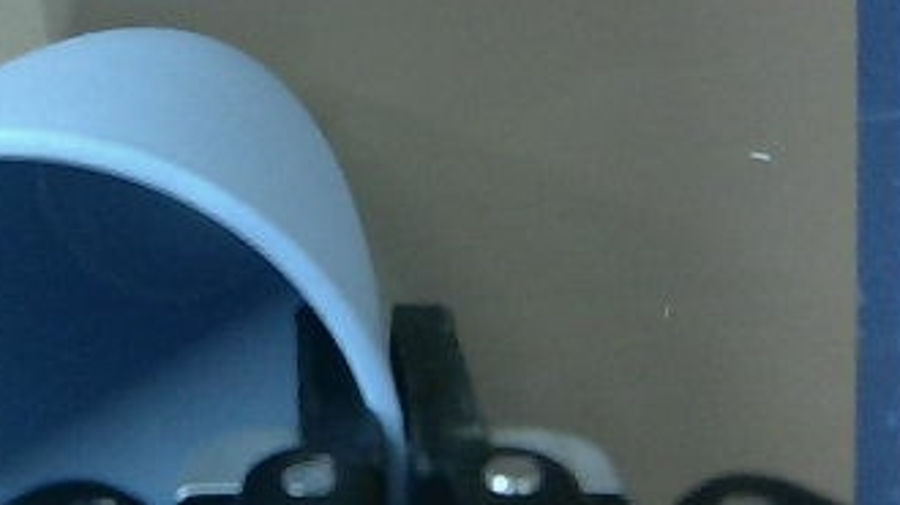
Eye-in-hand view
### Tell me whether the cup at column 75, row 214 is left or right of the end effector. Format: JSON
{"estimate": "left"}

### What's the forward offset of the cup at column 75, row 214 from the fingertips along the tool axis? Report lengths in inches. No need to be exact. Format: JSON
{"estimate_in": 3}

